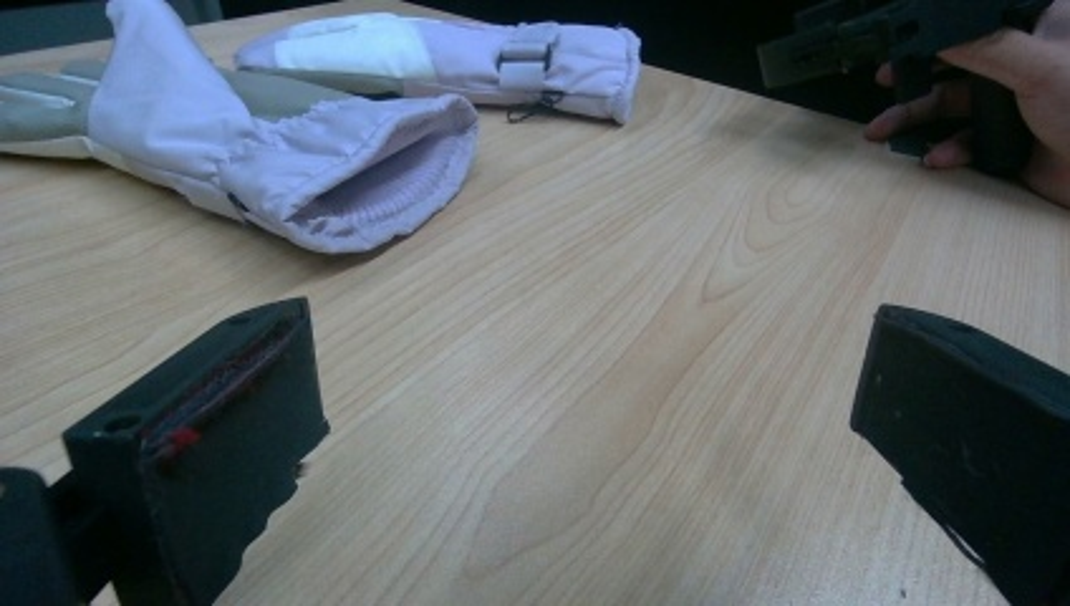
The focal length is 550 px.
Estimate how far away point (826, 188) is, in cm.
28.5
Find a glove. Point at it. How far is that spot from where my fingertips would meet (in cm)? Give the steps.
Where the fingertips would meet: at (581, 339), depth ≈ 11.4 cm
Glove: at (379, 54), depth ≈ 31.6 cm
Forward = object depth - fingertip depth = 31.6 - 11.4 = 20.2 cm
Right of the fingertips ≈ -10.0 cm
Down from the fingertips ≈ -15.2 cm
Total distance = sqrt(forward^2 + right^2 + down^2) = sqrt(20.2^2 + (-10.0)^2 + (-15.2)^2) = 27.2 cm
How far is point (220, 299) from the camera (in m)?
0.190
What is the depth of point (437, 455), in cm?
14.7
